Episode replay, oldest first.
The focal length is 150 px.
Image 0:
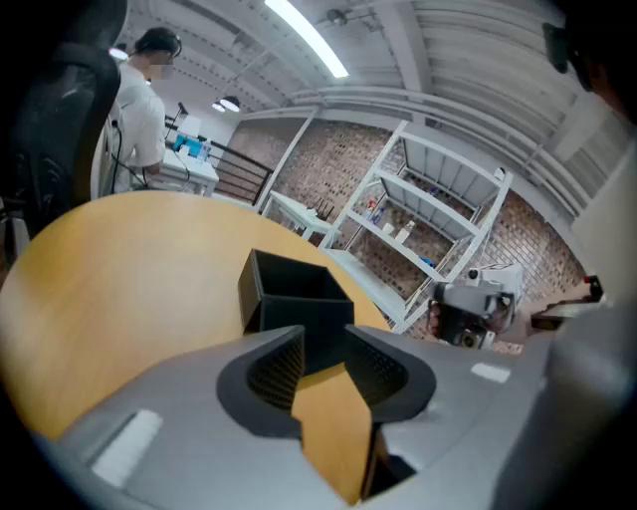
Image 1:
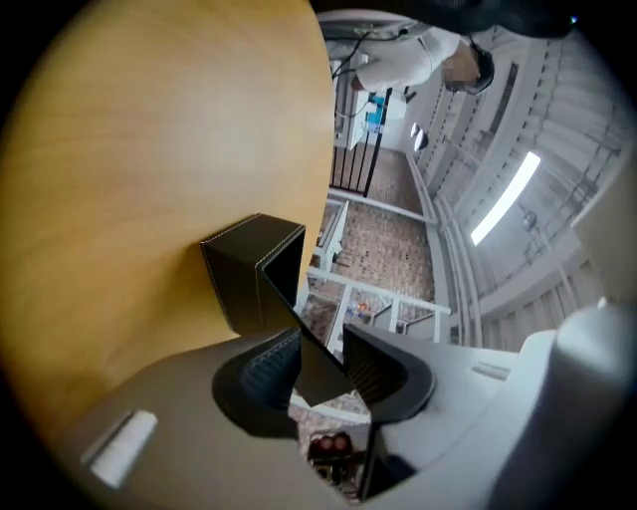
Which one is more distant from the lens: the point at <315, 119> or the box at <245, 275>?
the point at <315, 119>
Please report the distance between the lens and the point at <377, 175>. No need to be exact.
~149 in
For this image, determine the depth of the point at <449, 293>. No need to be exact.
~75 in
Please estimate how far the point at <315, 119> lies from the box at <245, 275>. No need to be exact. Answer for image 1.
~17 in
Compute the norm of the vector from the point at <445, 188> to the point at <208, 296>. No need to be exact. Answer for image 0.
~77 in
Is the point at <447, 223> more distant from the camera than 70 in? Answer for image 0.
no
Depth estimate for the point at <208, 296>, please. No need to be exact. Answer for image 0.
~9 in
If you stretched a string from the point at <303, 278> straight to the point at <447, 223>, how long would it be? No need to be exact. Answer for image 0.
~53 in
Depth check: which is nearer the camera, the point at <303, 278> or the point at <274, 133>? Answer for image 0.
the point at <303, 278>
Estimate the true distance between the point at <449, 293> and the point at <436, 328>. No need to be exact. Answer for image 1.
~56 in
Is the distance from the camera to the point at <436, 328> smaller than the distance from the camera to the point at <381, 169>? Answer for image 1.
yes
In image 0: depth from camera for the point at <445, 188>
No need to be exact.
~48 in
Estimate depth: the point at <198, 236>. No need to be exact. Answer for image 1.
~6 in
